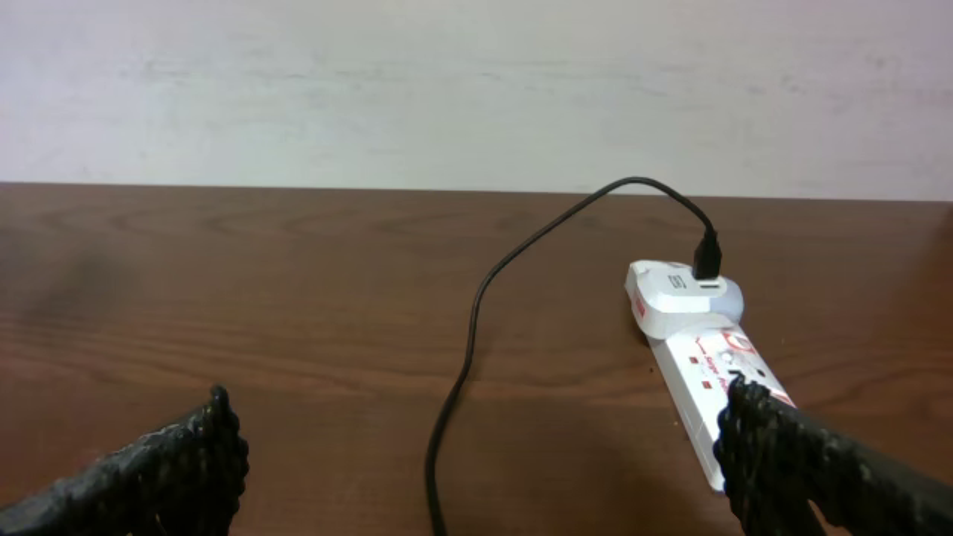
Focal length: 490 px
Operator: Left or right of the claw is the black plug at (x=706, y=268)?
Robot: Right, judging by the image.
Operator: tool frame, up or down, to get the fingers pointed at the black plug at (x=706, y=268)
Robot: Move the gripper down.
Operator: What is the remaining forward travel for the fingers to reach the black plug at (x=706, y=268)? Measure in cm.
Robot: Around 23.3 centimeters forward.
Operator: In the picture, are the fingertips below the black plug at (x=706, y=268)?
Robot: Yes.
